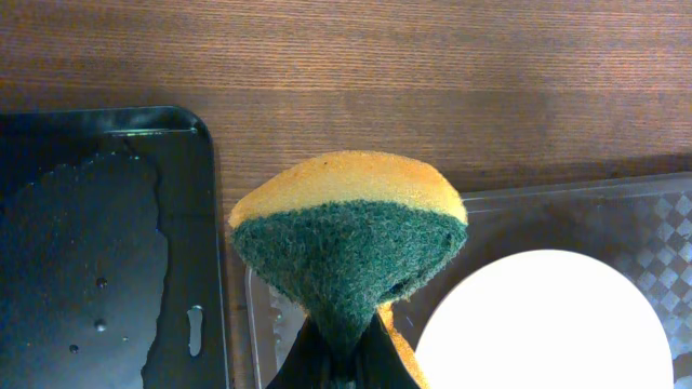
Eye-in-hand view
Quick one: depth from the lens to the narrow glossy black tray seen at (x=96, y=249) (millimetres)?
approximately 236 millimetres

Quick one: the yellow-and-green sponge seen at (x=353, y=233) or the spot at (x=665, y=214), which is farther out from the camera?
the spot at (x=665, y=214)

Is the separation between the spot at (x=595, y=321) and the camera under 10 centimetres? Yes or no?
no

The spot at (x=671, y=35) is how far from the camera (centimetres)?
approximately 27.2 centimetres

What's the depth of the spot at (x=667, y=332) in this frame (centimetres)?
approximately 27.1 centimetres

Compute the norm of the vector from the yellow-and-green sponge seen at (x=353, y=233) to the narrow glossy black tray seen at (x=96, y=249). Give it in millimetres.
approximately 242 millimetres

